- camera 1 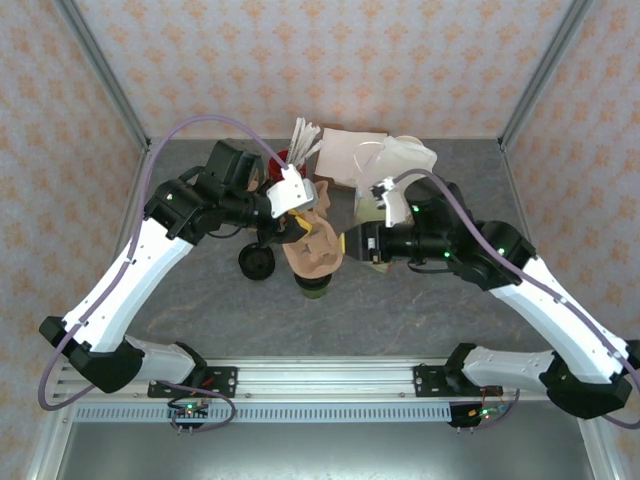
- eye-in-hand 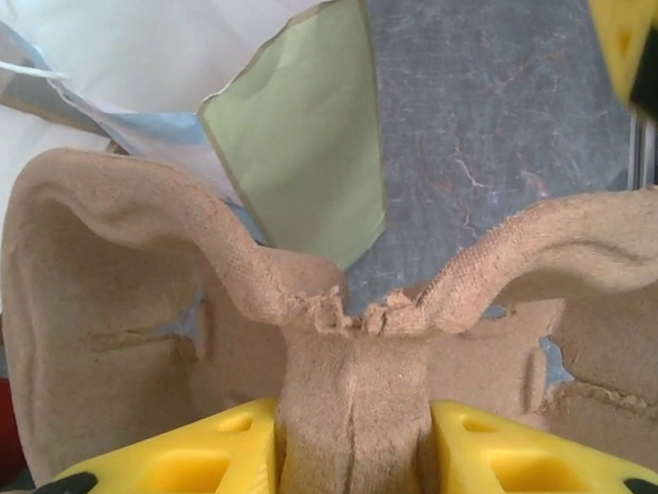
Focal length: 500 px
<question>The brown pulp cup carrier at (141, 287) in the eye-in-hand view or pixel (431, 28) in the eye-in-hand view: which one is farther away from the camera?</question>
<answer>Pixel (431, 28) in the eye-in-hand view</answer>
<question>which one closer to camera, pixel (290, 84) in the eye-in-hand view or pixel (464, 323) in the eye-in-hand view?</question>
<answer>Pixel (464, 323) in the eye-in-hand view</answer>
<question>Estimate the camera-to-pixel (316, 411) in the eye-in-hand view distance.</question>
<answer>76 mm</answer>
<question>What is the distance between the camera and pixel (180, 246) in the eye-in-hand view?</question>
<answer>95 mm</answer>
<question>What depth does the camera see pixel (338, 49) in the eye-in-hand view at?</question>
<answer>249 mm</answer>
